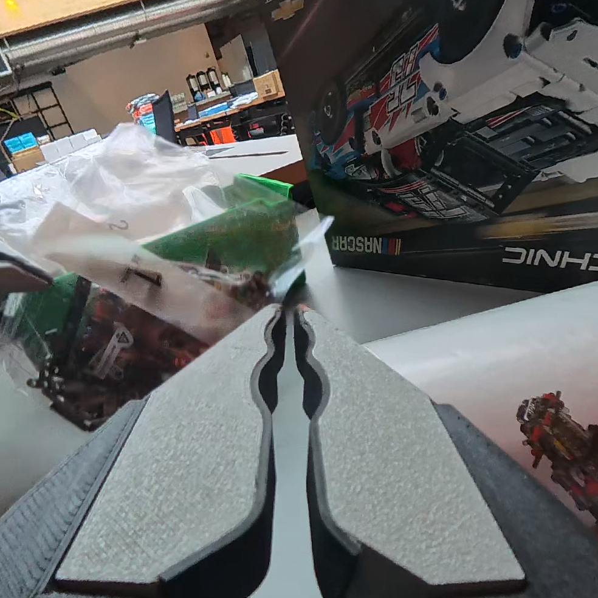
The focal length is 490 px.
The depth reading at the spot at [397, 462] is 80 mm.
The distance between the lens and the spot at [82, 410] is 338 mm.
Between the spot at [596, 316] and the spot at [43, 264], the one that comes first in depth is the spot at [596, 316].
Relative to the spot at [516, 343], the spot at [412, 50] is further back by 182 mm.
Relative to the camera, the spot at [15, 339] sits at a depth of 365 mm.
